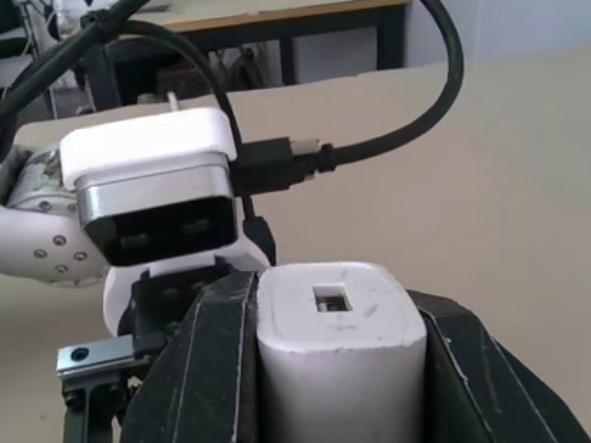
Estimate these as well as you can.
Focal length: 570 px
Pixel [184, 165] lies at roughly 6.3 in from the camera.
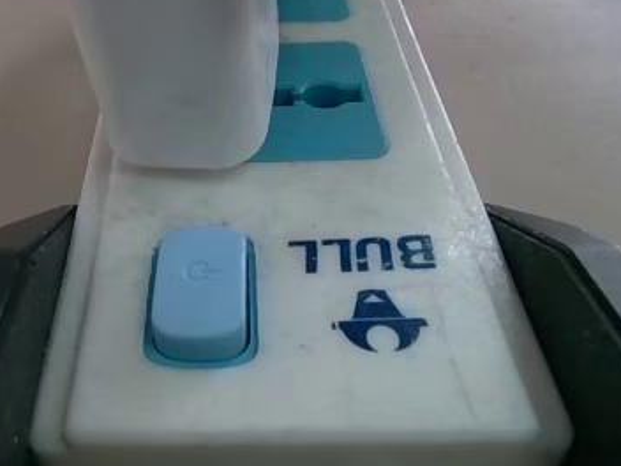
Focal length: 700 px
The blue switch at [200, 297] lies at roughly 3.1 in from the camera.
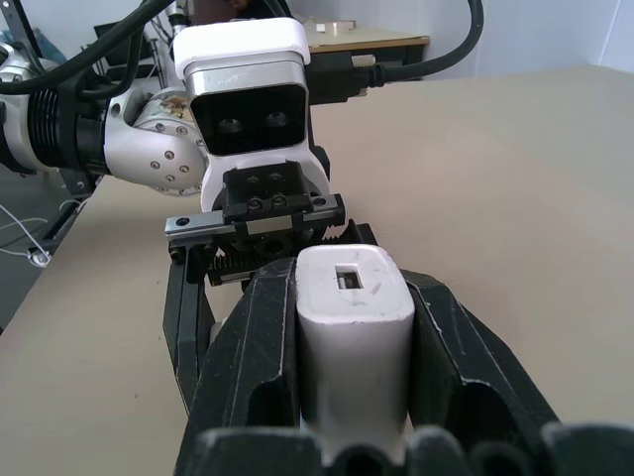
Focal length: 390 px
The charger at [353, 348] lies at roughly 2.7 in from the camera.
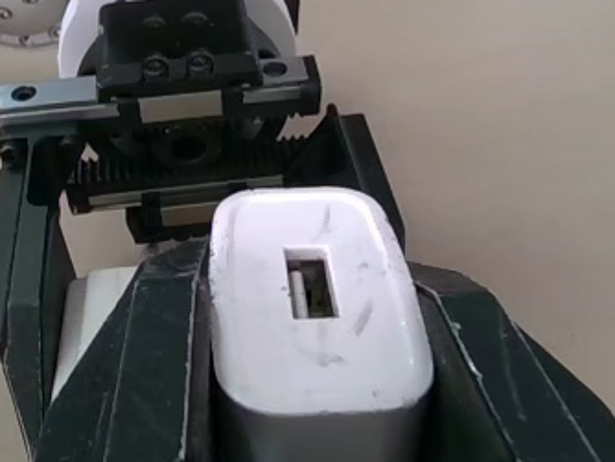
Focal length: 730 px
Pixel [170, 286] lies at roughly 3.1 in from the camera.
